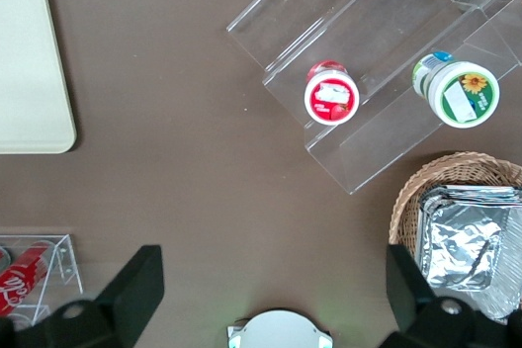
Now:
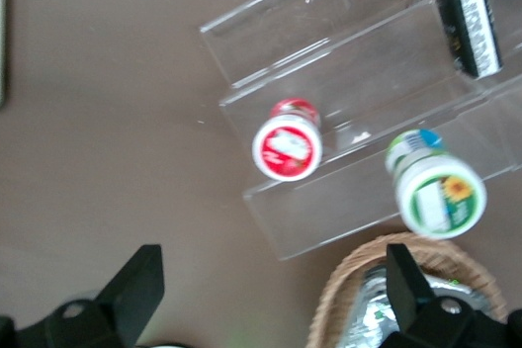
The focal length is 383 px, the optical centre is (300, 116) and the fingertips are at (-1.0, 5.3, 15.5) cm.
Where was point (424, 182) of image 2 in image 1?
[448, 84]
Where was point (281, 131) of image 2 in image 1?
[323, 85]
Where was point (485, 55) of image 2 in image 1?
out of view
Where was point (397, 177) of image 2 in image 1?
[426, 91]
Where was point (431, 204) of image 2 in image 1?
[457, 100]
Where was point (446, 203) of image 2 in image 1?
[469, 96]
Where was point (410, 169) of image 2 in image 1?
[434, 80]
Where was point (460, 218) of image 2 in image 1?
[484, 105]
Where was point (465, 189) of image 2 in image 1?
[480, 81]
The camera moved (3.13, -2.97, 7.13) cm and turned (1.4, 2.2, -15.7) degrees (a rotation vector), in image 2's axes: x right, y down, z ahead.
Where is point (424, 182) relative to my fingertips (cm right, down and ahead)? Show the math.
Match in image 1: (448, 84)
Lens distortion: small
With the camera's turn undone = (448, 84) rotated by (-1.4, -2.2, 15.7) degrees = (433, 132)
Disparity in y = 132 - 182 = -50 px
Pixels from centre = 132 - 116 = 16 px
Depth = (focal length * move down - pixels from centre * move ahead) / disparity = (383 * (-2.97) - 16 * 7.13) / (-50) = (-1137.51 - 114.08) / (-50) = -1251.59 / (-50) = 25.0 cm
Right of the camera = (x - centre x) * depth / focal length = (424 - 300) * 25.0 / 383 = 8.1 cm
Down from the camera = (y - centre y) * depth / focal length = (182 - 116) * 25.0 / 383 = 4.3 cm
From the fingertips = (right, down, depth) - fingertips = (8.1, 4.3, 25.0) - (-1.0, 5.3, 15.5) = (9.1, -1.0, 9.5) cm
If I closed now, would that point be between the fingertips? no
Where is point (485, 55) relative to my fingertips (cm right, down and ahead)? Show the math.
Match in image 1: out of view, so can't triangulate
Estimated depth ~ 31.1 cm
Right of the camera ~ 15.2 cm
Down from the camera ~ -5.0 cm
From the fingertips = (right, down, depth) - fingertips = (15.2, -5.0, 31.1) - (-1.0, 5.3, 15.5) = (16.2, -10.3, 15.6) cm
If I closed now, would that point be between the fingertips? no
